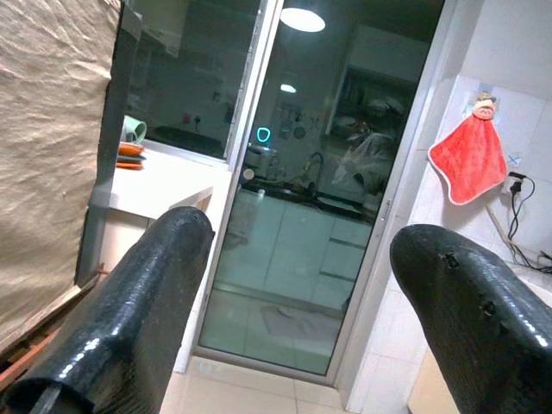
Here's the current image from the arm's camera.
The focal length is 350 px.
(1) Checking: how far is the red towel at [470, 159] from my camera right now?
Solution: 41.3 inches
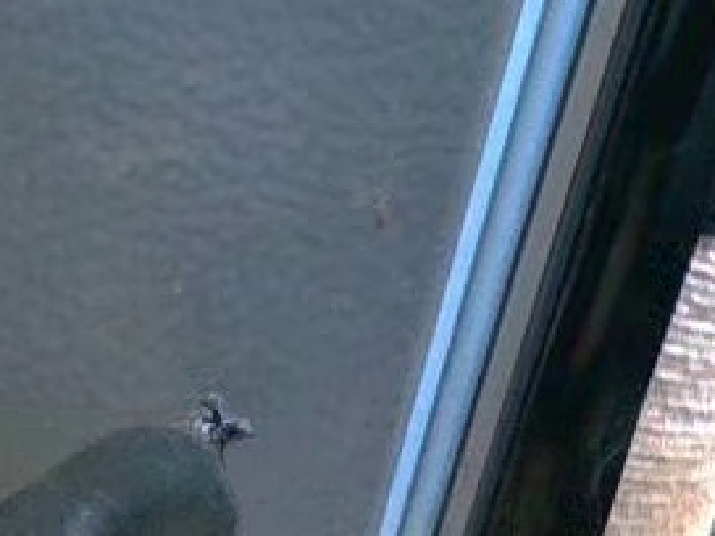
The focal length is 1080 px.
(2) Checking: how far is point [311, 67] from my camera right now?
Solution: 4.5 inches
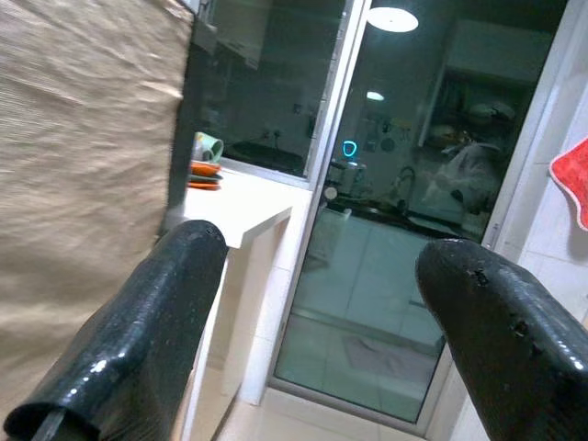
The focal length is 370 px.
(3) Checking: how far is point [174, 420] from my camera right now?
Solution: 2.9 inches
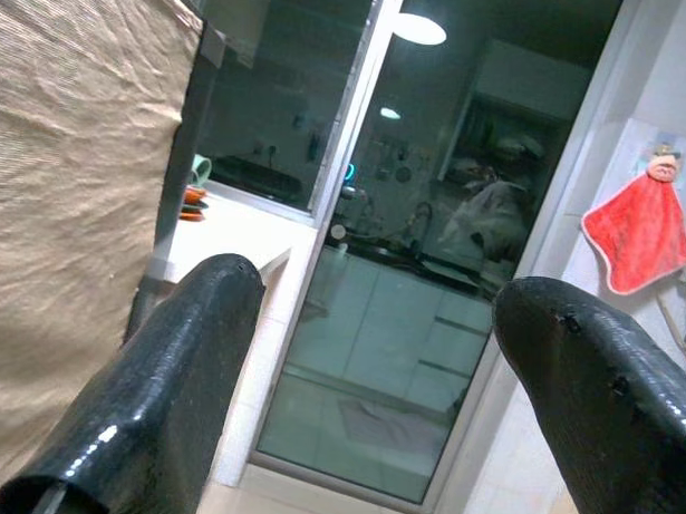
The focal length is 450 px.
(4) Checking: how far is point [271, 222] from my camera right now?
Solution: 42.6 inches
